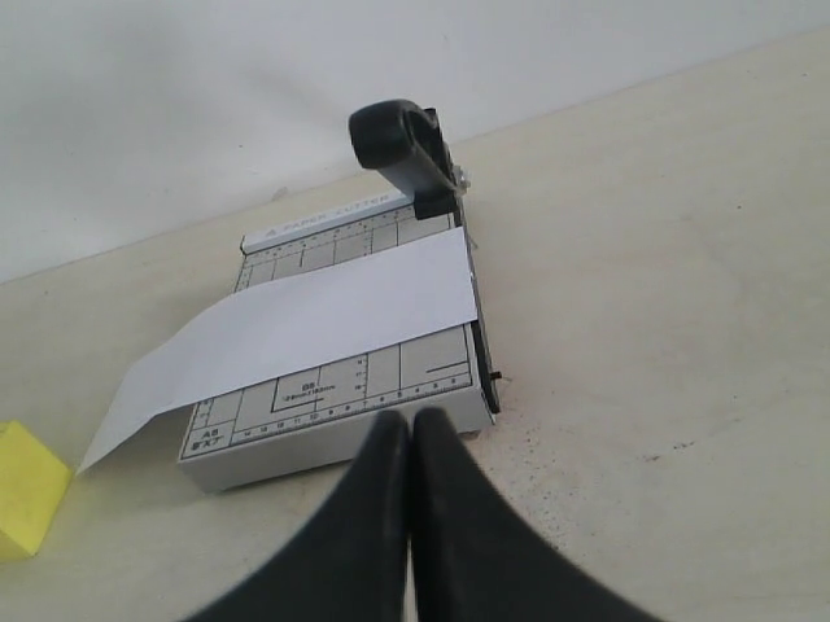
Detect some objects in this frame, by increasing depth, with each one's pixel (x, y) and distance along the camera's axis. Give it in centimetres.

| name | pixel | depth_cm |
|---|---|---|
| paper cutter | [322, 415] | 34.8 |
| white paper sheet | [260, 333] | 42.6 |

